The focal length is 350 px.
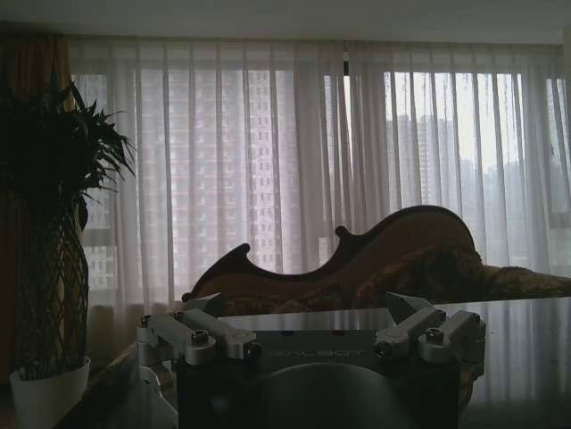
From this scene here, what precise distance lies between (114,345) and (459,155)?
2.892 metres

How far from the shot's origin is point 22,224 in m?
2.127

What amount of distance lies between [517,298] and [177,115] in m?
2.295

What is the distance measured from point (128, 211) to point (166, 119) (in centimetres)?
69.7

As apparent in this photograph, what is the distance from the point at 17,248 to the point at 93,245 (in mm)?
420

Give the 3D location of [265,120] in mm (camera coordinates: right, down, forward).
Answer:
(-144, -709, 2547)

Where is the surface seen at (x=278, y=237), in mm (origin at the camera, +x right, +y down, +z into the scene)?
(-47, 138, 2531)

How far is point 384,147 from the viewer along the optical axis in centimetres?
266.3

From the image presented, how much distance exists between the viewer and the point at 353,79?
2.649 meters

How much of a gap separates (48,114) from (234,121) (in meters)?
1.197

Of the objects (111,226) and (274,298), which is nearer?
(274,298)

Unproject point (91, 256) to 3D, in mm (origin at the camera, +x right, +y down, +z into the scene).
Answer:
(-1327, 267, 2393)

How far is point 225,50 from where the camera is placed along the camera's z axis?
2.528 metres

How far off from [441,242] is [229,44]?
6.478 feet

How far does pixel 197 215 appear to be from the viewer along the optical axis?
2475 mm

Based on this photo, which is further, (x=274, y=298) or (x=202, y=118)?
(x=202, y=118)

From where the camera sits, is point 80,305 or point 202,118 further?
point 202,118

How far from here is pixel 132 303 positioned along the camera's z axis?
95.53 inches

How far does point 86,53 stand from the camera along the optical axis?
2.408m

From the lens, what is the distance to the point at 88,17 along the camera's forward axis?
208.3 centimetres

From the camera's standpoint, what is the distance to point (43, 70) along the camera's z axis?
2265 millimetres
